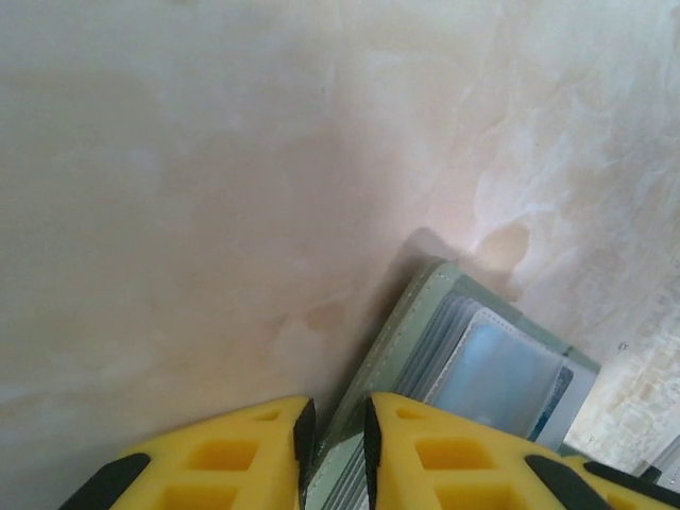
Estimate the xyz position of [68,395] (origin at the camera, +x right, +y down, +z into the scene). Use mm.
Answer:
(-39, 20, 61)

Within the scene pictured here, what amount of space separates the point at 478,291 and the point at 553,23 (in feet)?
0.209

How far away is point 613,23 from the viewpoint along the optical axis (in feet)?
0.353

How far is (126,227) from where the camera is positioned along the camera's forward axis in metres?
0.057

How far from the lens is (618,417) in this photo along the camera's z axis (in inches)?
10.96

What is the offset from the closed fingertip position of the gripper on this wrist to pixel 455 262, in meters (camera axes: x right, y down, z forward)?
(0.030, -0.033, 0.011)

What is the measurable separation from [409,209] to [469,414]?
61 mm

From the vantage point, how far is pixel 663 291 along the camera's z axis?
0.753ft

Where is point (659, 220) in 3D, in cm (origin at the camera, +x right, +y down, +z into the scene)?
(14.4, -1.7, 18.3)

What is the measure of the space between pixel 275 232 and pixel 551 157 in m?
0.085

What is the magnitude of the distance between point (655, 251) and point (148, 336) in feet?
0.735

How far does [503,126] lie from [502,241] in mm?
32

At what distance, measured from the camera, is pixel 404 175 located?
3.29 inches

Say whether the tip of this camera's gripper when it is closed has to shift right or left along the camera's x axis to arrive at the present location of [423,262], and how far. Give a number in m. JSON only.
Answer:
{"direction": "right", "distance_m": 0.020}

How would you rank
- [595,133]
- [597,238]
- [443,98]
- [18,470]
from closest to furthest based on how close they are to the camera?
[18,470] < [443,98] < [595,133] < [597,238]

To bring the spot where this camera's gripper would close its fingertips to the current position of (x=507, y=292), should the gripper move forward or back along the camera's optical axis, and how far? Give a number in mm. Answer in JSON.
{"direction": "forward", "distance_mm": 32}

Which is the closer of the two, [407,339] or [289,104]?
[289,104]

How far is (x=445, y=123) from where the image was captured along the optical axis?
85 millimetres

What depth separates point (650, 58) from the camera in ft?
0.412

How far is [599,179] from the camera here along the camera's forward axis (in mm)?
135

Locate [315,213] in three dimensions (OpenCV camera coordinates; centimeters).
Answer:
(-0.3, -0.8, 7.4)

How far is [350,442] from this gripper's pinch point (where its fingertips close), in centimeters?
0.9

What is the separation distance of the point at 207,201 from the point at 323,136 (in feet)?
0.073

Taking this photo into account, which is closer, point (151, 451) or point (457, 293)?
point (151, 451)

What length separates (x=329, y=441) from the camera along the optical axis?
0.095 meters

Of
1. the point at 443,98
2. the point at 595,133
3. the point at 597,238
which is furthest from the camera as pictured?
the point at 597,238
